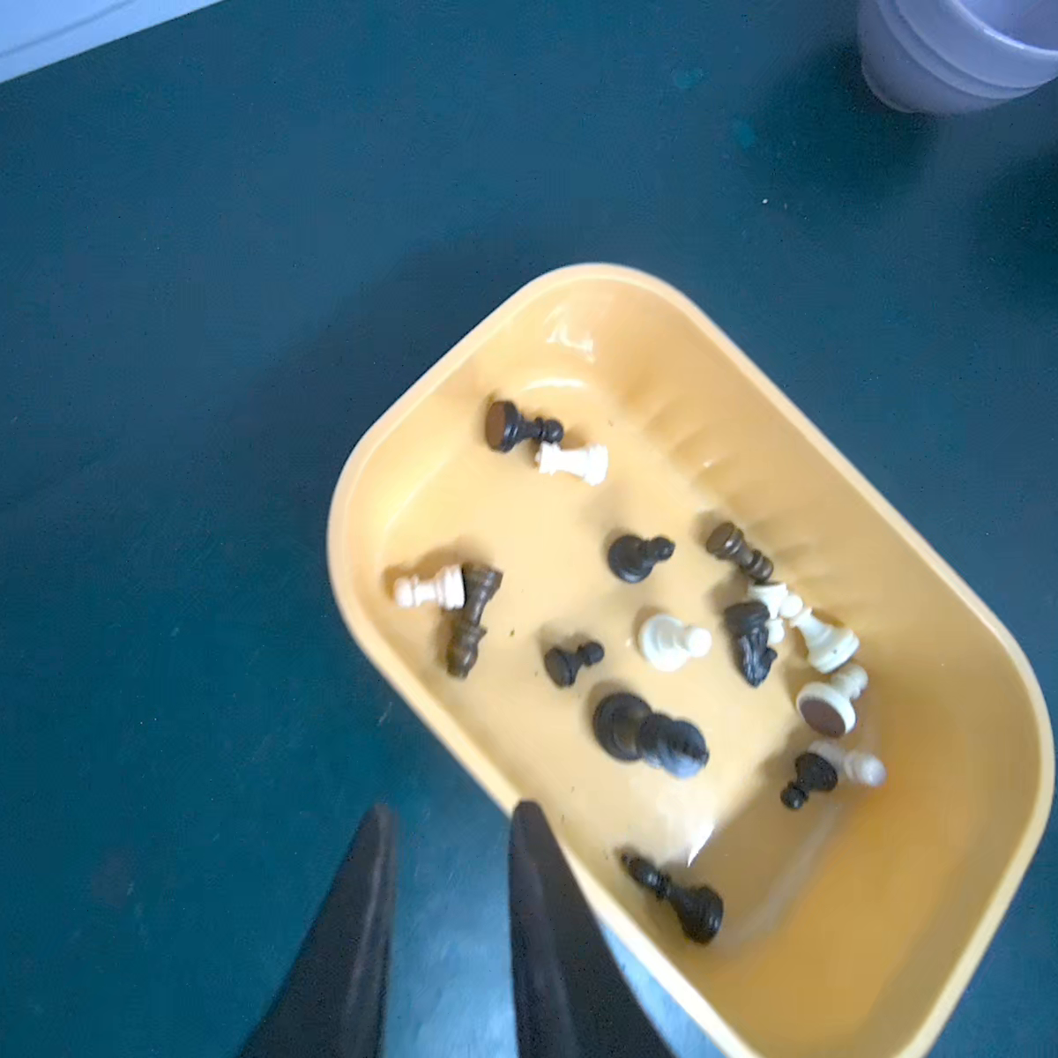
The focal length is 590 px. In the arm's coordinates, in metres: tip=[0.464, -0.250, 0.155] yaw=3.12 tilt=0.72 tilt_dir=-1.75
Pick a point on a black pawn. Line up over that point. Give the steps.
Black pawn: pixel (696, 905)
Going straight down, the gripper lands at: (399, 745)
Gap right in the picture ≈ 0.112 m
Gap up in the picture ≈ -0.055 m
Picture right, in the arm's axes = (cos(yaw), sin(yaw)) = (cos(3.12), sin(3.12)) = (-1.000, 0.022)
Picture up, in the arm's axes = (-sin(yaw), cos(yaw)) = (-0.022, -1.000)
Move = gap right × picture right + gap up × picture up = 0.112 × (-1.000, 0.022) + (-0.055) × (-0.022, -1.000) = (-0.111, 0.057) m
Target = tip + move = (0.464, -0.250) + (-0.111, 0.057) = (0.353, -0.193) m
Length of the move = √((-0.111)² + 0.057²) = 0.125 m
Lined up before the move (within 0.02 m)? 0.125 ≥ 0.02, so no
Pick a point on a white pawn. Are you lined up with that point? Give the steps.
White pawn: pixel (673, 641)
Going straight down, the gripper lands at: (399, 745)
Gap right in the picture ≈ 0.106 m
Gap up in the picture ≈ 0.037 m
Picture right, in the arm's axes = (cos(yaw), sin(yaw)) = (cos(3.12), sin(3.12)) = (-1.000, 0.022)
Picture up, in the arm's axes = (-sin(yaw), cos(yaw)) = (-0.022, -1.000)
Move = gap right × picture right + gap up × picture up = 0.106 × (-1.000, 0.022) + 0.037 × (-0.022, -1.000) = (-0.107, -0.035) m
Target = tip + move = (0.464, -0.250) + (-0.107, -0.035) = (0.357, -0.285) m
Length of the move = √((-0.107)² + (-0.035)²) = 0.113 m
Lined up (within 0.02 m)? 0.113 ≥ 0.02, so no
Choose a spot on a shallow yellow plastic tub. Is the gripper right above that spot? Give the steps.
Shallow yellow plastic tub: pixel (867, 887)
Going straight down, the gripper lands at: (399, 745)
Gap right in the picture ≈ 0.169 m
Gap up in the picture ≈ -0.045 m
Picture right, in the arm's axes = (cos(yaw), sin(yaw)) = (cos(3.12), sin(3.12)) = (-1.000, 0.022)
Picture up, in the arm's axes = (-sin(yaw), cos(yaw)) = (-0.022, -1.000)
Move = gap right × picture right + gap up × picture up = 0.169 × (-1.000, 0.022) + (-0.045) × (-0.022, -1.000) = (-0.168, 0.049) m
Target = tip + move = (0.464, -0.250) + (-0.168, 0.049) = (0.296, -0.201) m
Length of the move = √((-0.168)² + 0.049²) = 0.175 m
Lined up (within 0.02 m)? 0.175 ≥ 0.02, so no
